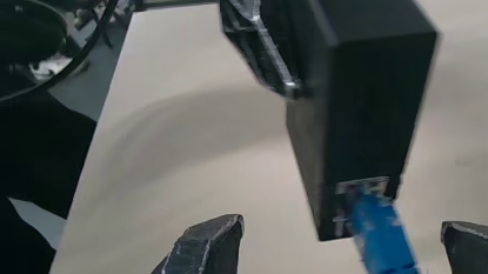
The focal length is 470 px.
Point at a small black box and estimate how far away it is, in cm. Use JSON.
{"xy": [365, 39], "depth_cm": 8.9}
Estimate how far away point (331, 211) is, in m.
0.122
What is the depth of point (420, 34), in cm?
9.0
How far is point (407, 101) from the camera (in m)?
0.101
